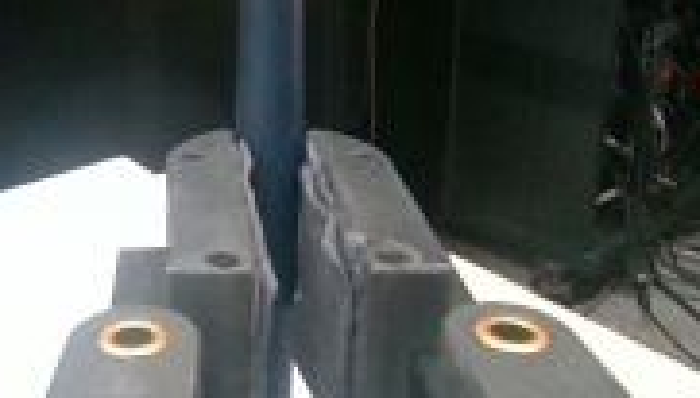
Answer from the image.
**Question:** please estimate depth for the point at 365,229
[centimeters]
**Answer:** 7.6 cm

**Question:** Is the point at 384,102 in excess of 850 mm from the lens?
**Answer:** yes

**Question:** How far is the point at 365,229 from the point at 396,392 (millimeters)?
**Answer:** 14 mm

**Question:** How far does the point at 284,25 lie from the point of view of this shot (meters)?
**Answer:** 0.086 m

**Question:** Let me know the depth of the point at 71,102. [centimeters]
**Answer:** 121.2 cm

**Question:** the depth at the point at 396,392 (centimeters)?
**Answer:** 7.6 cm

